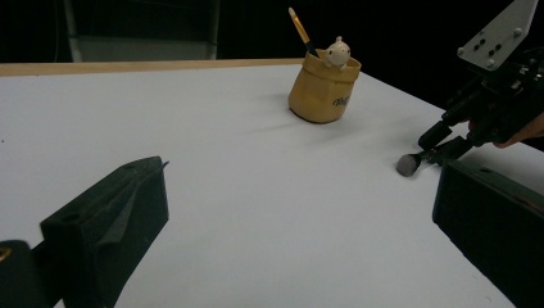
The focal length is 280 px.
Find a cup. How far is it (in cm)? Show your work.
Pixel: (321, 90)
Endpoints: (309, 122), (332, 66)
Size in the image = sqrt((332 - 309)^2 + (122 - 66)^2) = 61 px
Physical size ≈ 7.3 cm
Depth = focal length * physical size / size in the image = 280 * 7.3 / 61 = 33.5 cm
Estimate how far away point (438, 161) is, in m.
0.33
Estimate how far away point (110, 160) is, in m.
0.23
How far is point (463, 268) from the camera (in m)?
0.21
